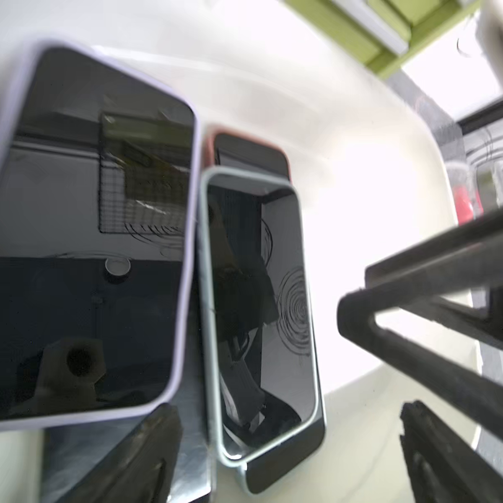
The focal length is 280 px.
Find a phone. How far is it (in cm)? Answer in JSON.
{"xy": [55, 343], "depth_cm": 10.0}
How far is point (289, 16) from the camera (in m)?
0.149
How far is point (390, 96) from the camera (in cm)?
21.8
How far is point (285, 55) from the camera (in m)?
0.169
